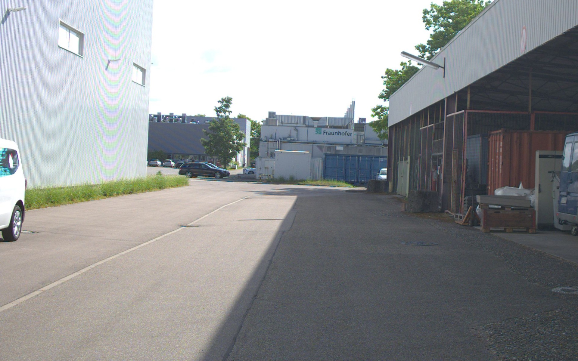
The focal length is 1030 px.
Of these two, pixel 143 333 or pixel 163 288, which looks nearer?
pixel 143 333

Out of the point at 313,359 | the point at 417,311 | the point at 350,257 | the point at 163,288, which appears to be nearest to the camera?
the point at 313,359

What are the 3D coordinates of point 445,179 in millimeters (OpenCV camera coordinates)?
(5938, 102, 38630)

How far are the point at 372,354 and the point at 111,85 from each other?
134 ft

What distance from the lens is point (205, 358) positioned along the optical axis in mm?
8085

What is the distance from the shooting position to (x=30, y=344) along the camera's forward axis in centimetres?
872

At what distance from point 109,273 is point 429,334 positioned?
607 cm

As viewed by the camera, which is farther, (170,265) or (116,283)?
(170,265)

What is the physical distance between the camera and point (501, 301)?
38.9ft

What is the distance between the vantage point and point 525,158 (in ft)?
92.1

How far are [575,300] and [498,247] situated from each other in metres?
7.67

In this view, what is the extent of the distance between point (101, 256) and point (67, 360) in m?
8.66

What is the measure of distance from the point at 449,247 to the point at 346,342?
1131 cm

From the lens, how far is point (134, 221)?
84.9 ft

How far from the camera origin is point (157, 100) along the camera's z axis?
201ft

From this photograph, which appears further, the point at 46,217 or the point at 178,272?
the point at 46,217

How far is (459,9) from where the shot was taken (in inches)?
2764

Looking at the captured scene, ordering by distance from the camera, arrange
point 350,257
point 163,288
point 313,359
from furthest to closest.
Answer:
point 350,257 → point 163,288 → point 313,359

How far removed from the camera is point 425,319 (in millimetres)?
10285

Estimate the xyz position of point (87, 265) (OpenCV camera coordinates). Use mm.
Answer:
(-2918, 1293, 15095)

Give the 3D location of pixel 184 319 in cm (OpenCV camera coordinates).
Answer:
(-101, 139, 1014)

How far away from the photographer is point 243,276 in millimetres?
14066

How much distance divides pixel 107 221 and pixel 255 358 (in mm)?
17468
